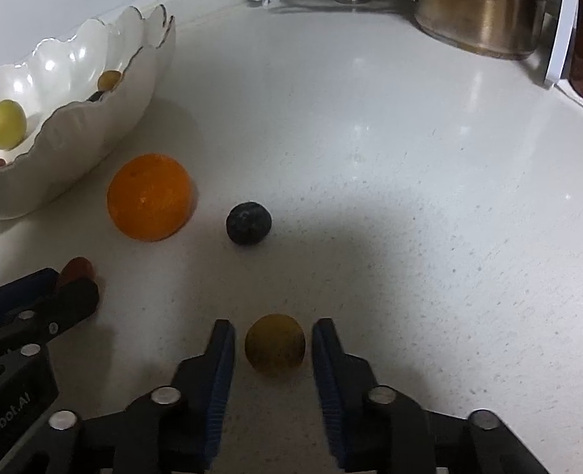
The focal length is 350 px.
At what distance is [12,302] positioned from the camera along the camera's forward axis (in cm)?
12.1

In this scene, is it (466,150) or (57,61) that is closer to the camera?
(466,150)

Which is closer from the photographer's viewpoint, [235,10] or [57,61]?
[57,61]

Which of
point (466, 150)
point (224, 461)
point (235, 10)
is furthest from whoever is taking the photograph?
point (235, 10)

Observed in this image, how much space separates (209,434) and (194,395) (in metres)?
0.012

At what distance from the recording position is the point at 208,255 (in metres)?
0.166

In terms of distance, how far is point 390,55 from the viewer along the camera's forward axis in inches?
11.27

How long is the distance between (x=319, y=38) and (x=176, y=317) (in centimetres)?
30.6

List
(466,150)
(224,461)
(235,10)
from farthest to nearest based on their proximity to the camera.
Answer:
(235,10) → (466,150) → (224,461)

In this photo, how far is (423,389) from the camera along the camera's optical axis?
0.118 meters

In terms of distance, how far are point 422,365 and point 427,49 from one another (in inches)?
11.88

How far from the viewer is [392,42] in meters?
0.307

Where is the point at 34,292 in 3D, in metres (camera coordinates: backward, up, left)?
(-0.134, -0.027, 0.124)

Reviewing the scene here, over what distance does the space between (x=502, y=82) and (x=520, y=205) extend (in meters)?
0.160

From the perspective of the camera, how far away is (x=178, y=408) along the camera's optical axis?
0.070m

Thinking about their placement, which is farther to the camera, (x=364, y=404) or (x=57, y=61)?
(x=57, y=61)

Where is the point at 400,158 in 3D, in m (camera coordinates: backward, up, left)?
(-0.195, 0.046, -0.064)

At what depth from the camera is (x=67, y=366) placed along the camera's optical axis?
0.433 ft

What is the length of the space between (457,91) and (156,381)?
0.282 metres

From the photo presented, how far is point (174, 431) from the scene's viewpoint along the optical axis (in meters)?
0.065

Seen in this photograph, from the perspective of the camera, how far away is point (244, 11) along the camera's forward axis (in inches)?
16.47

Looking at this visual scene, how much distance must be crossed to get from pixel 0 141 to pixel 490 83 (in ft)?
1.464

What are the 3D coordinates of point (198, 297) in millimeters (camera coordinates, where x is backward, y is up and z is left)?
(-151, -27, 42)
